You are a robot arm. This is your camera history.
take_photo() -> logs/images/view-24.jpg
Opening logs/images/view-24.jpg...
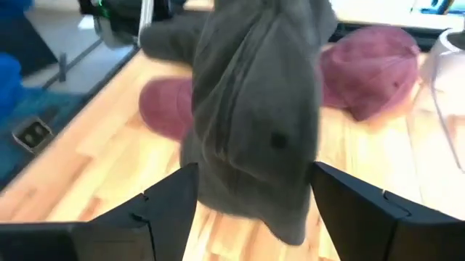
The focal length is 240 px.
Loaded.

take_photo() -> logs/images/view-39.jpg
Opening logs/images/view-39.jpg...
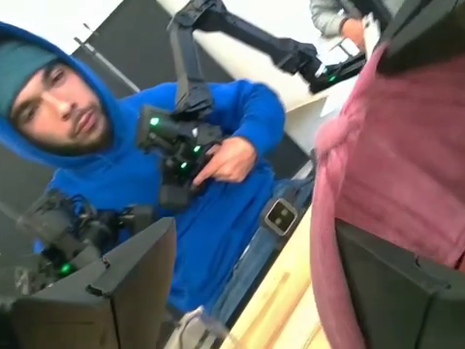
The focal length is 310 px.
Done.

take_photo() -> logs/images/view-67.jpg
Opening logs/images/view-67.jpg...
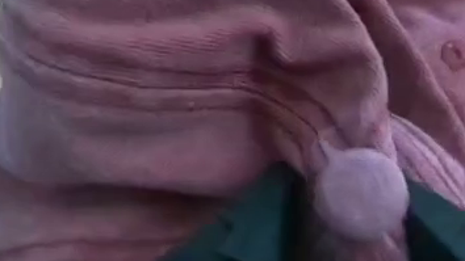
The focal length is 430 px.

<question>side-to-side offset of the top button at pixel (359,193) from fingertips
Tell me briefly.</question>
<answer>Close to 1 mm right.</answer>
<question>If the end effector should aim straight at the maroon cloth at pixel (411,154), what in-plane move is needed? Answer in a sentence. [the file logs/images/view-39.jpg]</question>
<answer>74 mm right and 15 mm up should do it.</answer>
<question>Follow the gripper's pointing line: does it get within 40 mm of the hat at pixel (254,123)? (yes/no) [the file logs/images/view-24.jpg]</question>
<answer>yes</answer>
